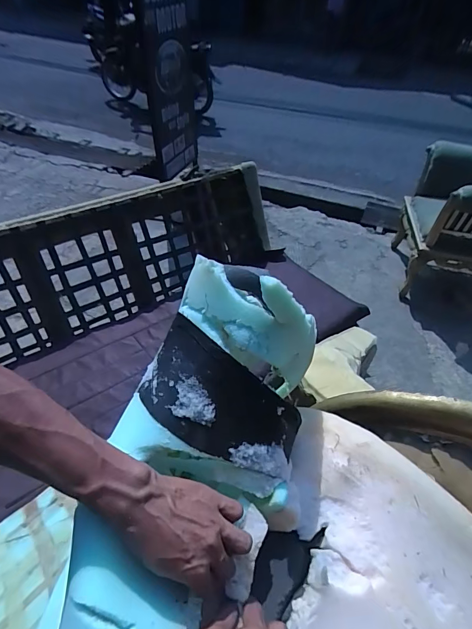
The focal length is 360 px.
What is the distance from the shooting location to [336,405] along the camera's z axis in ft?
2.044

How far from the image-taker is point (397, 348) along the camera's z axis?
191.2 centimetres

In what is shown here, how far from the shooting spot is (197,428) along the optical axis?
0.396 metres

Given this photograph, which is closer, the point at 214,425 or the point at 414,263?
the point at 214,425

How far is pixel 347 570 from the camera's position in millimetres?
409

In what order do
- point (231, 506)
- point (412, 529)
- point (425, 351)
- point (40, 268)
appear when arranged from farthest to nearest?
point (425, 351), point (40, 268), point (412, 529), point (231, 506)

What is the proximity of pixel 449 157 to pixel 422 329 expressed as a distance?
1.097m

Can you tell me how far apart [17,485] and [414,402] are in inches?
43.61

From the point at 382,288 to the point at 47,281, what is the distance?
1.848 meters

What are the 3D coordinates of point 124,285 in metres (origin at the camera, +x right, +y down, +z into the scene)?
(-0.504, -0.131, 1.641)

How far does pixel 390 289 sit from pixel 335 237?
0.636 m

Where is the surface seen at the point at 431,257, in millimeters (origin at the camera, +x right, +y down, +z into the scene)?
(1092, -316, 2020)

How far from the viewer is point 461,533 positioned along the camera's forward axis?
0.465 metres

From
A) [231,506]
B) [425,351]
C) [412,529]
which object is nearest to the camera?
[231,506]

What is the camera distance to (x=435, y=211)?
2043 mm

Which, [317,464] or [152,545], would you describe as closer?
[152,545]

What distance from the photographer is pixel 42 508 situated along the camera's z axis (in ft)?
3.033

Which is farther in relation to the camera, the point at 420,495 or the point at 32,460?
the point at 420,495

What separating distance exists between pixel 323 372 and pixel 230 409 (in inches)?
24.49

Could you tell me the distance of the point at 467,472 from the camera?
514mm

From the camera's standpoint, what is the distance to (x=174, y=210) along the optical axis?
5.841 feet

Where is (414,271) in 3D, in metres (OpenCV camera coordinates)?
(1.038, -0.248, 2.104)

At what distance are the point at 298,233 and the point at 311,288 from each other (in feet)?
3.321
